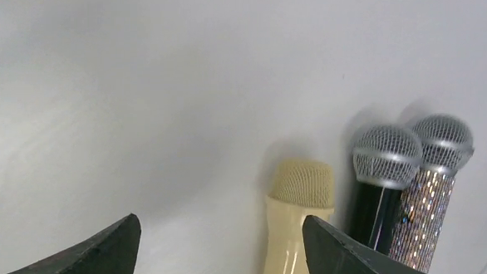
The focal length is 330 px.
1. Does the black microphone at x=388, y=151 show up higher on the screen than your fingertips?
Yes.
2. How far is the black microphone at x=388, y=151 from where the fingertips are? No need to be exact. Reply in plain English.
Distance from the fingertips to the black microphone at x=388, y=151: 15 cm.
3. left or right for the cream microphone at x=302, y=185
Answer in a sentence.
Relative to my fingers, the cream microphone at x=302, y=185 is on my right.
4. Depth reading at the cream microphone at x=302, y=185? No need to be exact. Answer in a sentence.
The depth of the cream microphone at x=302, y=185 is 23 cm.
